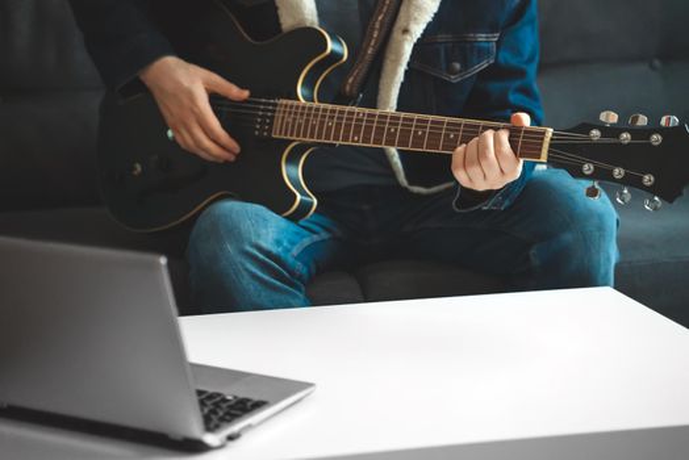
> How far is the guitar neck located at (396, 129) from the blue jeans located at (401, 229)? In feet, please. No need to be exact.
1 ft
> The guitar neck located at (396, 129) less wide than 0.08 ft?
no
